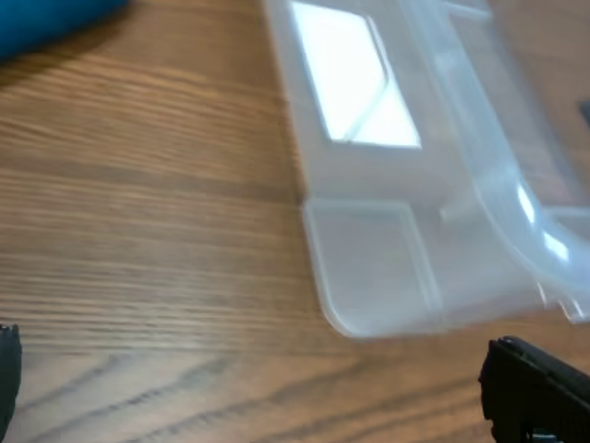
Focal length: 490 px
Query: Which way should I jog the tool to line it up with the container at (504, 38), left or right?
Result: Right
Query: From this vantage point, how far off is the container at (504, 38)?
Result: Roughly 43.5 cm
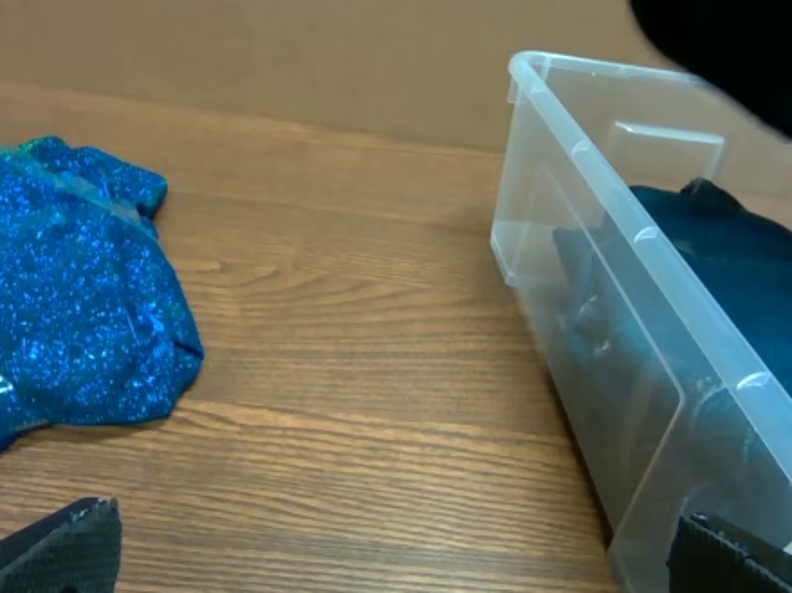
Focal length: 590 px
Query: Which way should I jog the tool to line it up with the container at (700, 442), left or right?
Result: Right
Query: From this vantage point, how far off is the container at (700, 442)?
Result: Roughly 20.1 cm
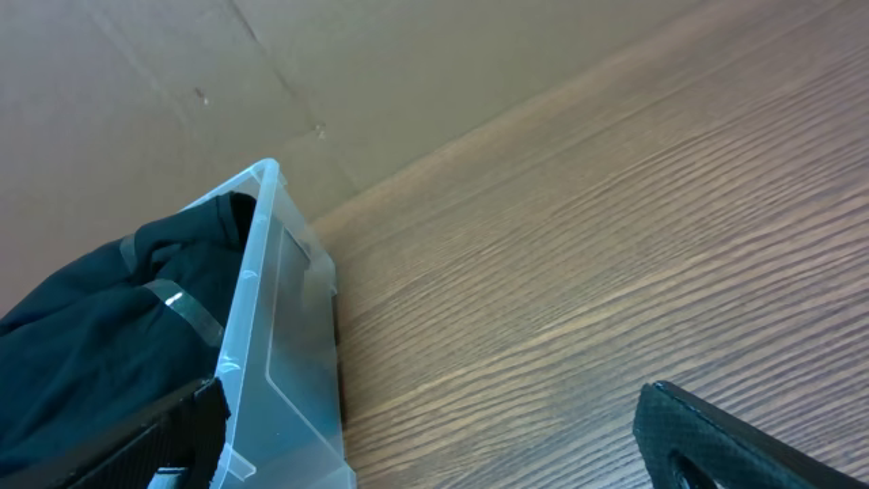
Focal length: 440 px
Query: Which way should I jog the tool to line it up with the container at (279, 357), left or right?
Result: Left
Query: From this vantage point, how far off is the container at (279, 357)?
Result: Roughly 25.6 cm
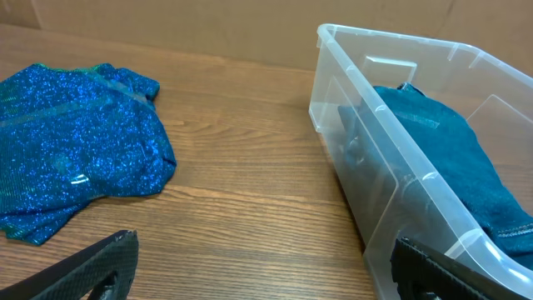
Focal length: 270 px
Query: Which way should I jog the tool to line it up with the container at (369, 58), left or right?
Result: Right
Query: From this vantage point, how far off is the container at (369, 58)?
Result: Roughly 42.9 cm
